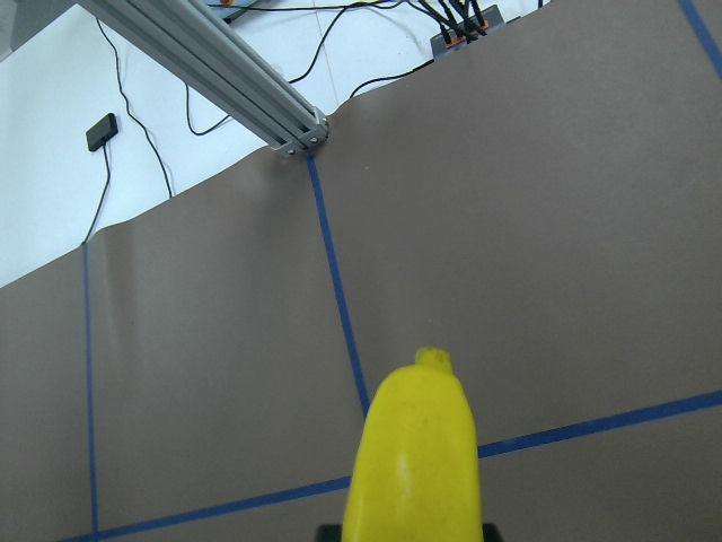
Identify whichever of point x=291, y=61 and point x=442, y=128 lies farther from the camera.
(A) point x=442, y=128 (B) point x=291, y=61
(B) point x=291, y=61
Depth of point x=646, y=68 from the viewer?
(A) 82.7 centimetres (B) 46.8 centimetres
(B) 46.8 centimetres
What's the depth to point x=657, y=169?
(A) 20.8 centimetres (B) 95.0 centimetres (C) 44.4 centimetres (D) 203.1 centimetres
(C) 44.4 centimetres
